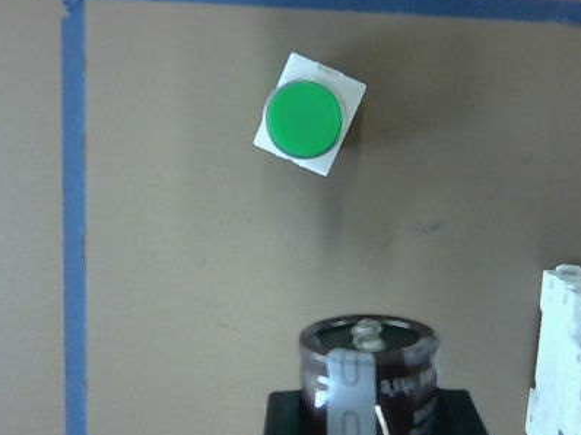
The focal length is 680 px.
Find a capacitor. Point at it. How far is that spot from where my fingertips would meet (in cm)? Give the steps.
Where the fingertips would meet: pixel (367, 433), depth ≈ 16.0 cm
Capacitor: pixel (367, 364), depth ≈ 13.2 cm
Ahead = object depth - fingertip depth = 13.2 - 16.0 = -2.8 cm
Right of the fingertips ≈ -0.2 cm
Down from the fingertips ≈ -2.4 cm
Straight-line distance = √(ahead² + right² + down²) = √((-2.8)² + (-0.2)² + (-2.4)²) = 3.7 cm
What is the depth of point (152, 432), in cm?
30.5
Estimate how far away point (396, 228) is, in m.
0.28
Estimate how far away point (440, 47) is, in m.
0.27
